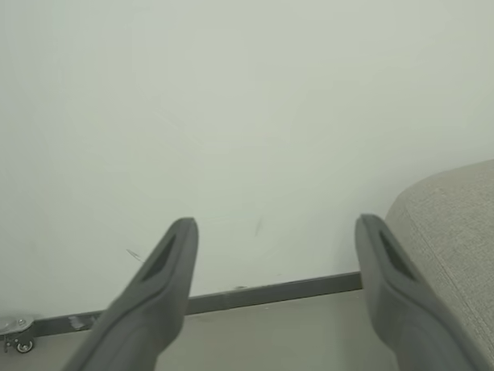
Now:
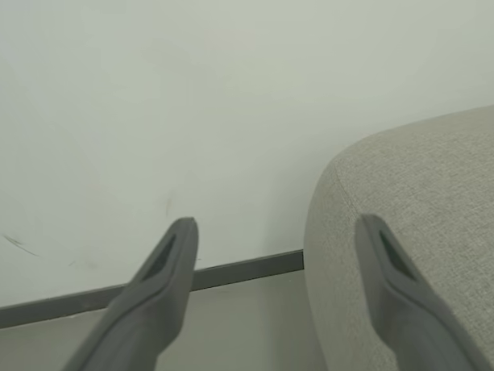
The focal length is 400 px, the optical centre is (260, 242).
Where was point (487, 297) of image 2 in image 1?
out of view
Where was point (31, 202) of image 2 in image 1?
[150, 224]
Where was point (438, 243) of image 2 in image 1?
[482, 258]
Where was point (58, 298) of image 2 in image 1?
hidden
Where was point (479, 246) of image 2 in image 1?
out of view
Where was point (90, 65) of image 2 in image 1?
[207, 120]
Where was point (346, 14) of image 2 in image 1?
[412, 75]
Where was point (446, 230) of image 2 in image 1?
[488, 249]
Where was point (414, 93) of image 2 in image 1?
[473, 137]
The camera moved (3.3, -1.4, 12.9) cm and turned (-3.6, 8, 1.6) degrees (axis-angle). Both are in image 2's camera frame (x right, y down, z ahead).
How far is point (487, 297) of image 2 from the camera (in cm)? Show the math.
In image 1: out of view, so can't triangulate
Depth by eye ≈ 21.9 cm
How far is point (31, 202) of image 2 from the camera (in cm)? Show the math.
In image 1: (150, 224)
Lens distortion: small
With the camera's turn undone = (150, 224) rotated by (3.6, -8, -1.6) degrees = (86, 201)
Parallax in x = 86 - 31 = 55 px
Pixels from centre = 86 - 260 = -174 px
Depth = (focal length × move right - pixels from centre × move ahead) / parallax = (400 × 3.3 - (-174) × 12.9) / 55 = (1320 - (-2244.6)) / 55 = 3564.6 / 55 = 64.8 cm
